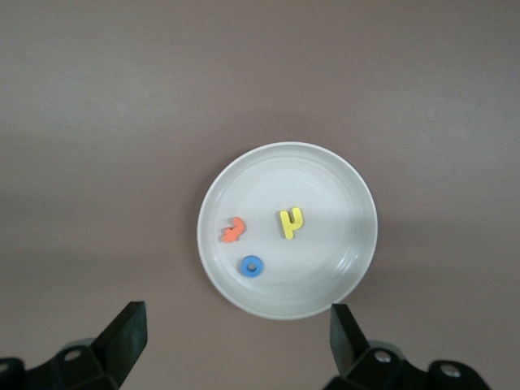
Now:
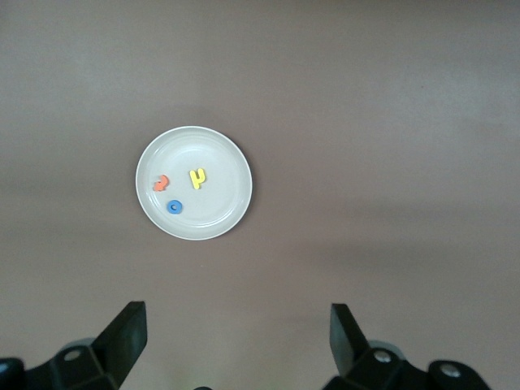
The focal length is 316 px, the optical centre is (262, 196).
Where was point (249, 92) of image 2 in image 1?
[373, 92]
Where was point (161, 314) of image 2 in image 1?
out of view
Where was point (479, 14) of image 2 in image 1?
out of view
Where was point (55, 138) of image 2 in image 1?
[65, 159]
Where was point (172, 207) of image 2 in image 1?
[248, 267]
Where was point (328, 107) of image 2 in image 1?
[484, 117]
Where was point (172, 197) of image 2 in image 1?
[249, 252]
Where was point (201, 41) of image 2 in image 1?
[305, 13]
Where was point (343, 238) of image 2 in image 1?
[494, 308]
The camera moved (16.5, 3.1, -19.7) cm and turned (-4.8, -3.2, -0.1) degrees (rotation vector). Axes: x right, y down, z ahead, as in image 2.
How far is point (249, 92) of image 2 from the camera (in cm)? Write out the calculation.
In image 1: (373, 92)
Lens distortion: small
Corrected for the turn = (373, 92) rotated by (4.8, 3.2, 0.1) degrees = (397, 59)
Disparity in x = 397 - 249 = 148 px
Pixels from centre = 397 - 262 = 135 px
Depth = (focal length · move right - pixels from centre · move ahead) / disparity = (316 · 16.5 - 135 · (-19.7)) / 148 = (5214 - (-2659.5)) / 148 = 7873.5 / 148 = 53.2 cm
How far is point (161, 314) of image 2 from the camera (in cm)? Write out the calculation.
In image 1: out of view, so can't triangulate
Depth by eye ≈ 61.9 cm
